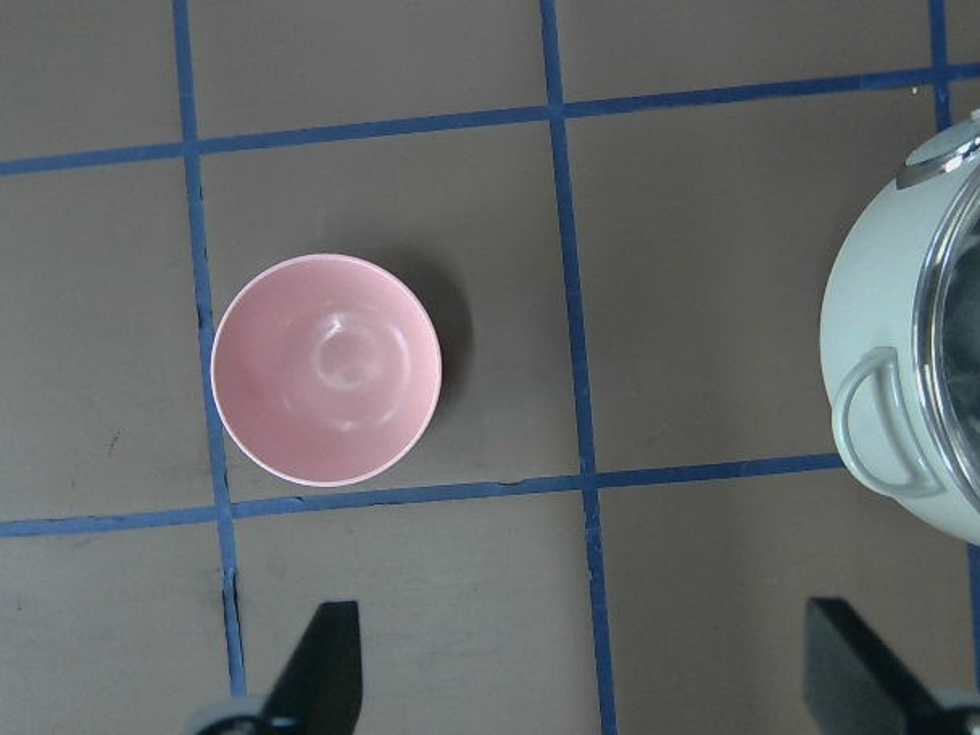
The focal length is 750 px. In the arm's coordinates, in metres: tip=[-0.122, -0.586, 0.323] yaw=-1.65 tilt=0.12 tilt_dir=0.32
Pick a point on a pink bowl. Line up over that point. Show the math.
Pink bowl: pixel (328, 352)
Where the gripper would land: (562, 440)
Offset right in the picture ≈ -0.151 m
Offset up in the picture ≈ 0.057 m
Picture right, in the arm's axes = (cos(yaw), sin(yaw)) = (cos(-1.65), sin(-1.65)) = (-0.079, -0.997)
Picture up, in the arm's axes = (-sin(yaw), cos(yaw)) = (0.997, -0.079)
Move = offset right × picture right + offset up × picture up = -0.151 × (-0.079, -0.997) + 0.057 × (0.997, -0.079) = (0.069, 0.146) m
New position = tip + move = (-0.122, -0.586) + (0.069, 0.146) = (-0.053, -0.440) m
Length of the move = √(0.069² + 0.146²) = 0.161 m
Lined up before the move (within 0.02 m)? 0.161 ≥ 0.02, so no
